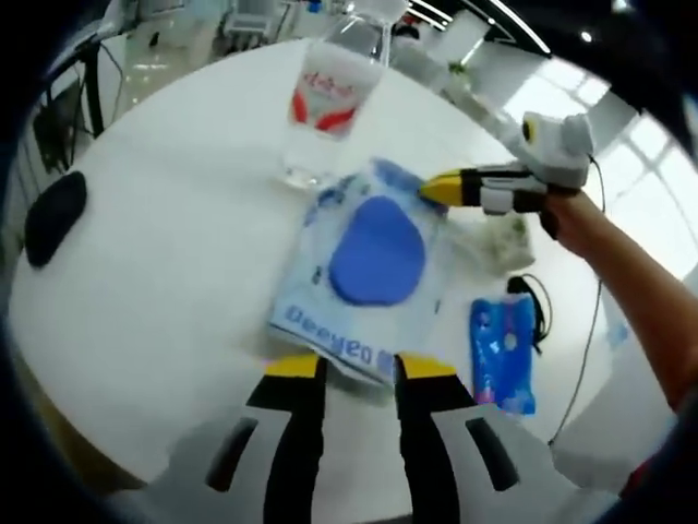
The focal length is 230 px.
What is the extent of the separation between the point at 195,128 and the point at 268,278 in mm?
193

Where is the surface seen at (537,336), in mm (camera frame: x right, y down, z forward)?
(253, 114, 239)

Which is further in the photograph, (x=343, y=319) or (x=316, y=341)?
(x=343, y=319)

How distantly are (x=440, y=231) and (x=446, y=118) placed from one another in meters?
0.563

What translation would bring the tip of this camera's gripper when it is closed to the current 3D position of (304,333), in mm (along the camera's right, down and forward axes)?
(-27, -7, -1)

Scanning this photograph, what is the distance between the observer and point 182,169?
14.9 centimetres

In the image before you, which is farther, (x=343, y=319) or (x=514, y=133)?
(x=514, y=133)

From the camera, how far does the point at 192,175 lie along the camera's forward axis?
151 mm

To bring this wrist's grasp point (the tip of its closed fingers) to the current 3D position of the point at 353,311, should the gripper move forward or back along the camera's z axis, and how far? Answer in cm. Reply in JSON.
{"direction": "forward", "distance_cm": 2.7}

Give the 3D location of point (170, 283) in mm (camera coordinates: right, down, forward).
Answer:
(-120, 17, 111)

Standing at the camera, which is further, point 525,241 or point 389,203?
point 525,241

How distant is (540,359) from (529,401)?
0.456 feet

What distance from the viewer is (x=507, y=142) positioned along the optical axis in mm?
1965

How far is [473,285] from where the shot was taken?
23.3 cm

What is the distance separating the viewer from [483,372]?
167 mm

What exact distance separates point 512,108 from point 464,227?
14.527ft

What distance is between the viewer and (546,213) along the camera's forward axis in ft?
0.540

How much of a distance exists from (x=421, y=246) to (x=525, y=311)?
0.425 ft

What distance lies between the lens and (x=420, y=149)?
1.139 feet

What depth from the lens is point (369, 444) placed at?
0.114 m

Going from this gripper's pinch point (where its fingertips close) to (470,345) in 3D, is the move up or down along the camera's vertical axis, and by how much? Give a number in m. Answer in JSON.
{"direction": "down", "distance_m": 0.035}

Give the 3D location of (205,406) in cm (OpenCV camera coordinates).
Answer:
(-8.6, 8.5, 8.8)

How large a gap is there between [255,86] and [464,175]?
0.319 m

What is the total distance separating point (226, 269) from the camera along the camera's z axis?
13.4 cm

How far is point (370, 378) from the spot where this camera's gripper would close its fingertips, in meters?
0.025

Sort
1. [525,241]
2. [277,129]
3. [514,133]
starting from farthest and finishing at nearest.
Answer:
[514,133] → [525,241] → [277,129]

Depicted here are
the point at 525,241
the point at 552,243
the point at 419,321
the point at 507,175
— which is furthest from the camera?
the point at 552,243
